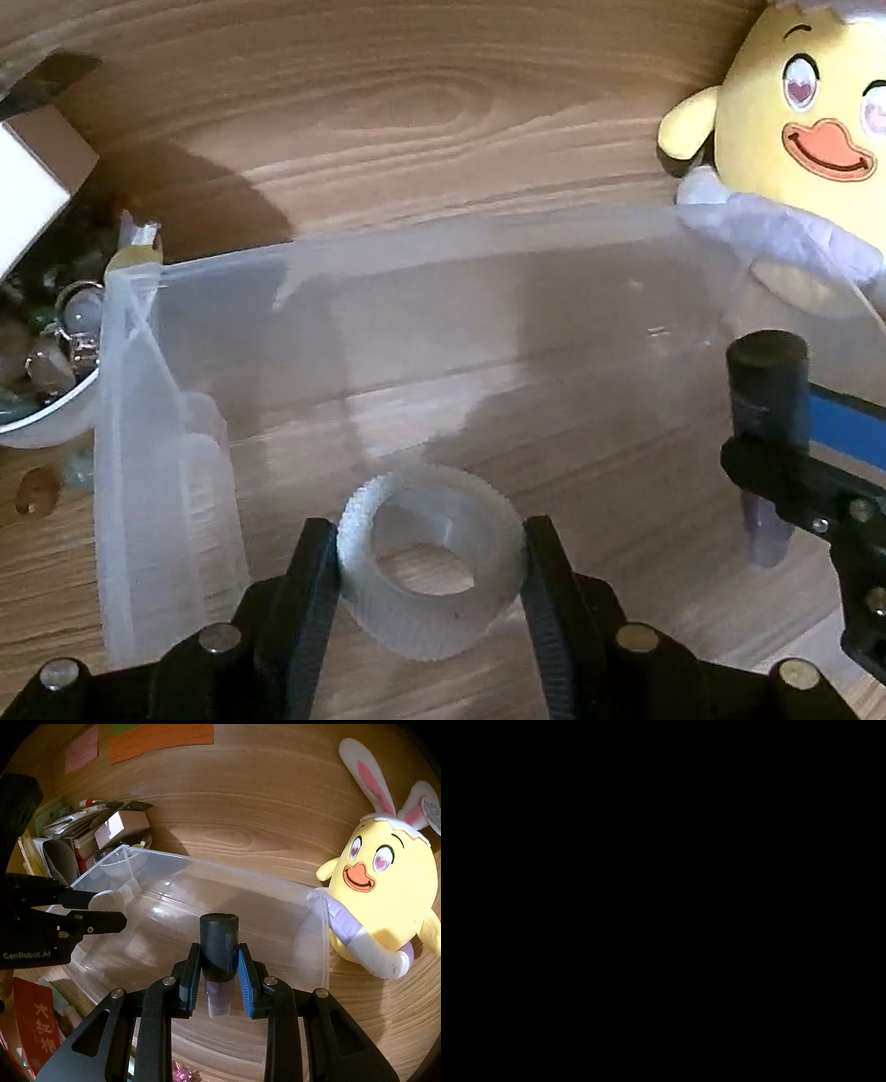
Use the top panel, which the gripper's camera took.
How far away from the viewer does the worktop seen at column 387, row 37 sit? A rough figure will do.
about 8 inches
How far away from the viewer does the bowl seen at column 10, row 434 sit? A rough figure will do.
about 5 inches
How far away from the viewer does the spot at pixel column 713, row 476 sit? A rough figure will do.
about 8 inches
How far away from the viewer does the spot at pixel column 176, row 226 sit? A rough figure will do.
about 9 inches
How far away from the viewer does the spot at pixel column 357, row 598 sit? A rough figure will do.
about 4 inches
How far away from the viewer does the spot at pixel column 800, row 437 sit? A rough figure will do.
about 5 inches
